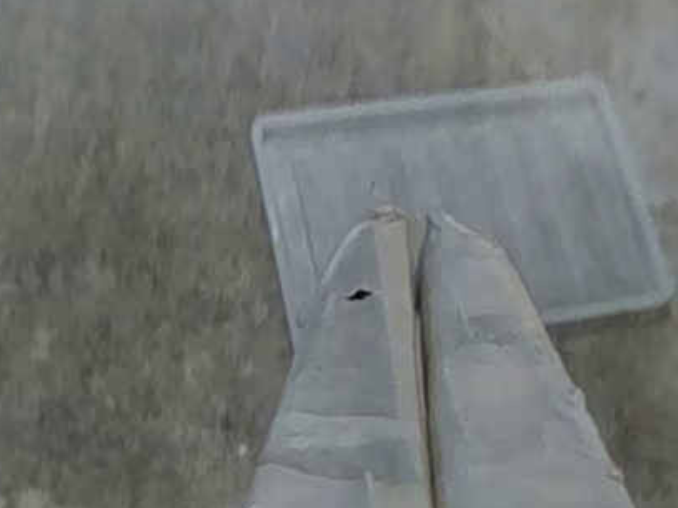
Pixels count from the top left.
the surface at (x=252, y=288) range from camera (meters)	0.731
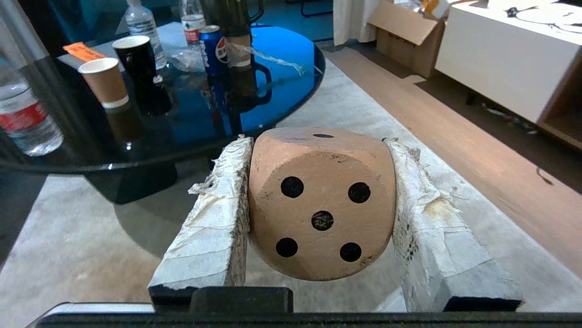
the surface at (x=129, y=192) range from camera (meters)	1.020
